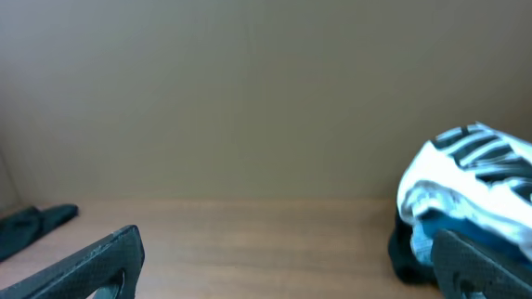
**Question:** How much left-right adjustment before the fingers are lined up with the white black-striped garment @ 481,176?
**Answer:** Right: 9.0 inches.

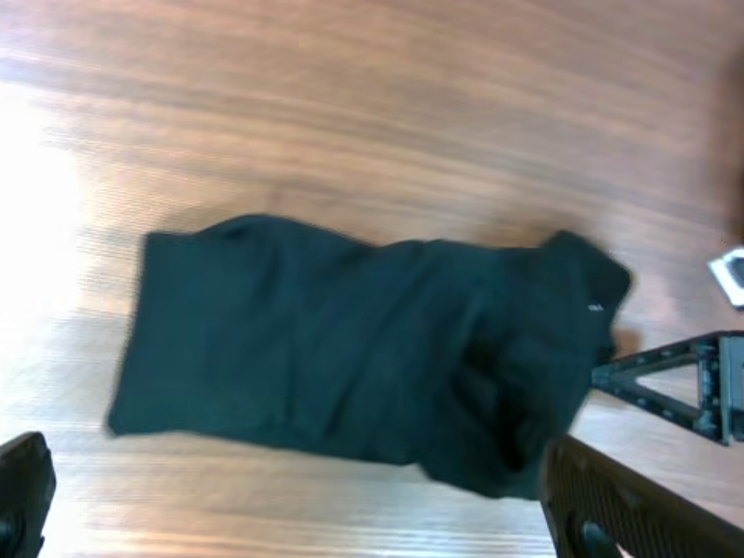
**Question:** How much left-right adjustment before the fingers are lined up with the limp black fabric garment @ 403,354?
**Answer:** Right: 2.8 inches.

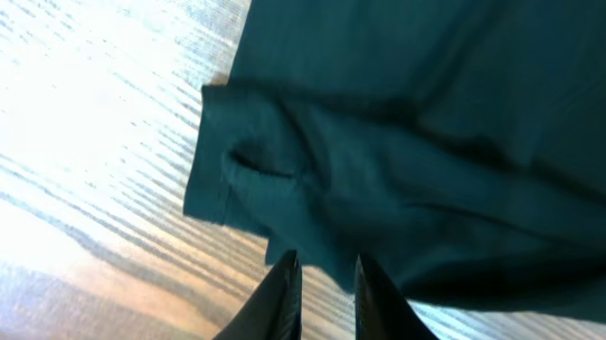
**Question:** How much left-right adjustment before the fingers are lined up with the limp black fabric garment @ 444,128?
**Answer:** Right: 2.2 inches.

